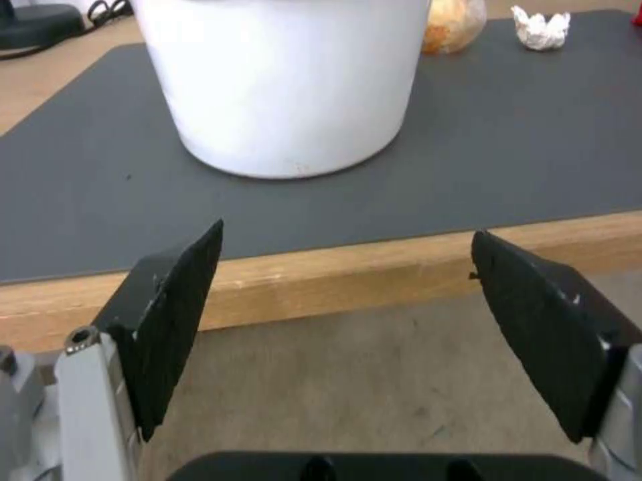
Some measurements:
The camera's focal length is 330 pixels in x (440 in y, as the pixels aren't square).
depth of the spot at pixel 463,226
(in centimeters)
18
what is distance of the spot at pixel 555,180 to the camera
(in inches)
8
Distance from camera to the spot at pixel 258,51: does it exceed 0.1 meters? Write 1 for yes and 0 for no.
1
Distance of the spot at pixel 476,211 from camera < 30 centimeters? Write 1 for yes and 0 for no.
1
